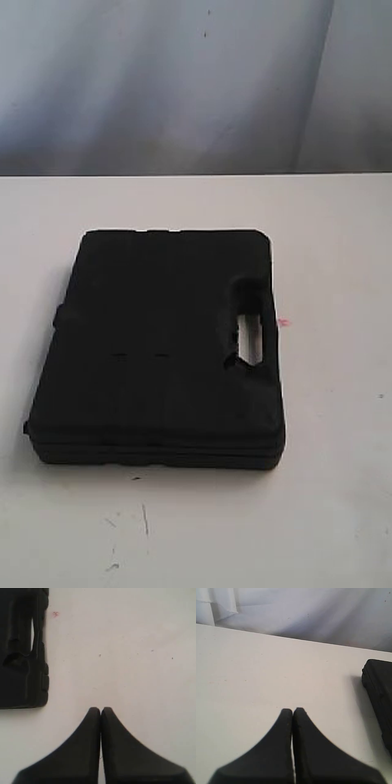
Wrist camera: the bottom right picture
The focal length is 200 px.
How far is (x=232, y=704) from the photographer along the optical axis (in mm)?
385

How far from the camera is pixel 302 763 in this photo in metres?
0.069

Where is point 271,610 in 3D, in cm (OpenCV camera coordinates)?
(-8.6, -28.7, 75.2)

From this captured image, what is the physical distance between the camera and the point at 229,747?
31.1 centimetres

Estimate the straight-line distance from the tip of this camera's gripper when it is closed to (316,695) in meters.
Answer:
0.319

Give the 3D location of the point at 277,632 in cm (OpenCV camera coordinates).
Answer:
(-6.6, -21.3, 79.4)

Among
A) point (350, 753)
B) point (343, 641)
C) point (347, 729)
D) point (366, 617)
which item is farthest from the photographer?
point (343, 641)

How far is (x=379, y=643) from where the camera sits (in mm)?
800

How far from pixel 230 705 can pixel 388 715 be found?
28.2 centimetres

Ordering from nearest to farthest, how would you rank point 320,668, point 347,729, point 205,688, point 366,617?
point 347,729 → point 205,688 → point 320,668 → point 366,617

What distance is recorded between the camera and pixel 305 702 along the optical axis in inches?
16.29

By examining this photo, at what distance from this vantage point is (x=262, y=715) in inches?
14.63

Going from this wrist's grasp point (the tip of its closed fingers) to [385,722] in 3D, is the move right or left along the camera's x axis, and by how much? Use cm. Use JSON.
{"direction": "right", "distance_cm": 15.6}

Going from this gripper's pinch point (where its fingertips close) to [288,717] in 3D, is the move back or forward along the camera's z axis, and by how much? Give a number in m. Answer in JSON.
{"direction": "back", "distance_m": 0.018}

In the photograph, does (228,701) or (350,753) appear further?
(228,701)

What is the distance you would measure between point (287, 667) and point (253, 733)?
0.752 ft

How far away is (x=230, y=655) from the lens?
532 millimetres

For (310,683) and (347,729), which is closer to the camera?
(347,729)

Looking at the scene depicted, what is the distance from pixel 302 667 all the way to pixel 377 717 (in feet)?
0.727

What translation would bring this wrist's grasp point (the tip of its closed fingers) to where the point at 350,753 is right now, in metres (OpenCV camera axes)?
(0.089, 0.081, 0.207)

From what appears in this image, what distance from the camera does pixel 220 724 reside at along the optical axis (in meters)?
0.344

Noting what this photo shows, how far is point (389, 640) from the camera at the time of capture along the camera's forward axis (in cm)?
79.0

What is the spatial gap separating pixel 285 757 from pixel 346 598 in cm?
75.0

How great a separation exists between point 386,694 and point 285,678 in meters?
0.216

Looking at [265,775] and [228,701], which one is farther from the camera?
[228,701]

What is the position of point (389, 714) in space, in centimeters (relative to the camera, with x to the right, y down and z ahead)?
(16.0, 4.8, 34.3)
